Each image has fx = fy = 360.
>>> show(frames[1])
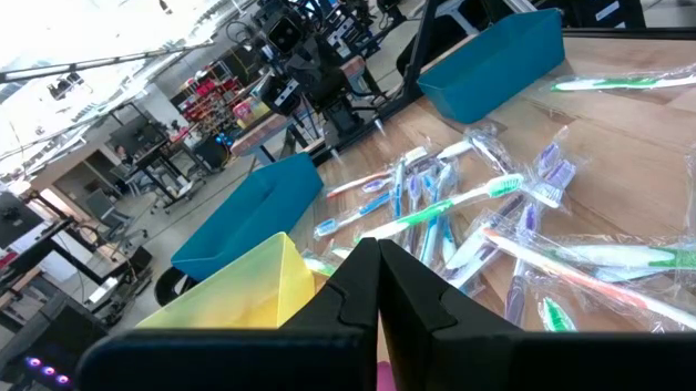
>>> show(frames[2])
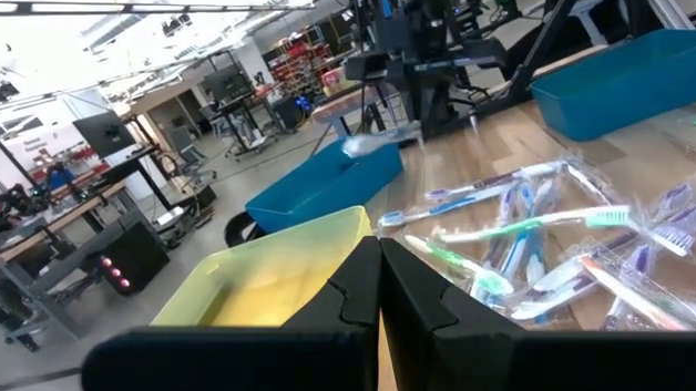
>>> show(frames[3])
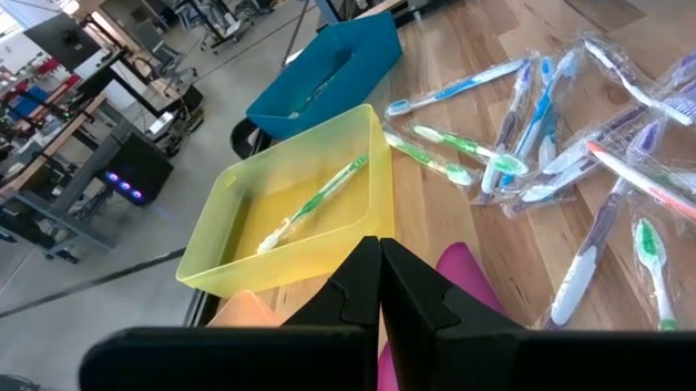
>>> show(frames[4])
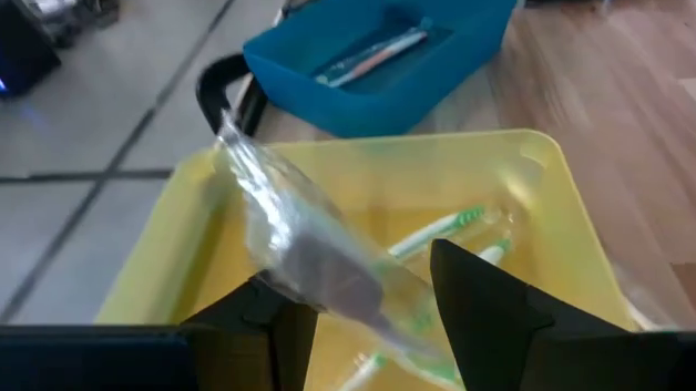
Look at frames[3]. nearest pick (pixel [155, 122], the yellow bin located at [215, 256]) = yellow bin located at [215, 256]
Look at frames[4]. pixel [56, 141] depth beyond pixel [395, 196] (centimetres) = 176.4
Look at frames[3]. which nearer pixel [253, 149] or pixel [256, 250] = pixel [256, 250]
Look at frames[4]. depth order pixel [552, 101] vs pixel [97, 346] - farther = pixel [552, 101]
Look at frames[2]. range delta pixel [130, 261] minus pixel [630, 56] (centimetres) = 276.0
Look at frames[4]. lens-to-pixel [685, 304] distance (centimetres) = 20.3
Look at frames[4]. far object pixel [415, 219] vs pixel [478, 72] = pixel [478, 72]
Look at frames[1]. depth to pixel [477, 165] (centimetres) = 43.5
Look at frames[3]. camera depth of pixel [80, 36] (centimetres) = 350.6
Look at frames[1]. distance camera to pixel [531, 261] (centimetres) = 26.0
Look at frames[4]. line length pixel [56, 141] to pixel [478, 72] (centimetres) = 246.7
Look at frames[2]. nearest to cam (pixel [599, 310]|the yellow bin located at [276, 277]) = pixel [599, 310]
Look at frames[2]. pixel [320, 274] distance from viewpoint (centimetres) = 48.5
